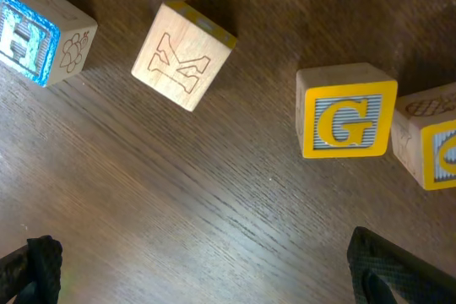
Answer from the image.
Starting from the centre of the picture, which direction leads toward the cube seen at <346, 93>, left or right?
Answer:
Right.
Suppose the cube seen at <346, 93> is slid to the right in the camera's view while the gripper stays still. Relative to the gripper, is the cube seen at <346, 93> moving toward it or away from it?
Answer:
Away from it.
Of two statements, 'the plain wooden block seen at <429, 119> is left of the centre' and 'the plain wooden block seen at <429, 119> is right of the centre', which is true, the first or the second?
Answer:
The second.
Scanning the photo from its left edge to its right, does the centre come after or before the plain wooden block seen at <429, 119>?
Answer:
Before.
